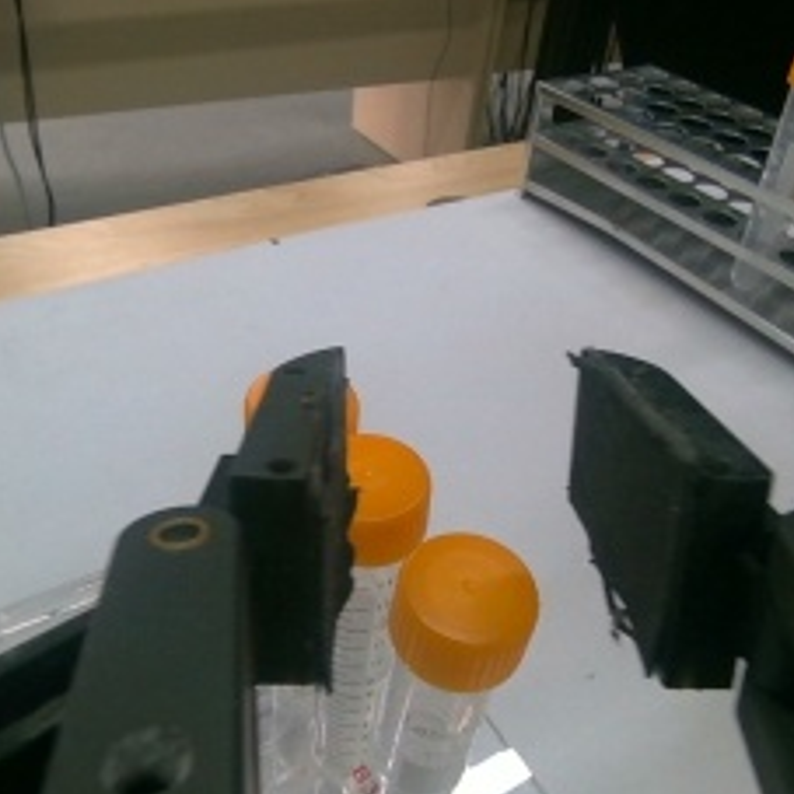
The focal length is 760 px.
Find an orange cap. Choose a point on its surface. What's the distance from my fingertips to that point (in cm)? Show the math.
Where the fingertips would meet: at (451, 415), depth ≈ 11.2 cm
Orange cap: at (463, 610), depth ≈ 10.7 cm
Ahead = object depth − fingertip depth = 10.7 − 11.2 = -0.5 cm
Right of the fingertips ≈ 0.1 cm
Down from the fingertips ≈ 2.7 cm
Straight-line distance = √(ahead² + right² + down²) = √((-0.5)² + 0.1² + 2.7²) = 2.7 cm
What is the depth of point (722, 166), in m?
0.379
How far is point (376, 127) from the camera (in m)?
2.269
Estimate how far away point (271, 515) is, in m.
0.078
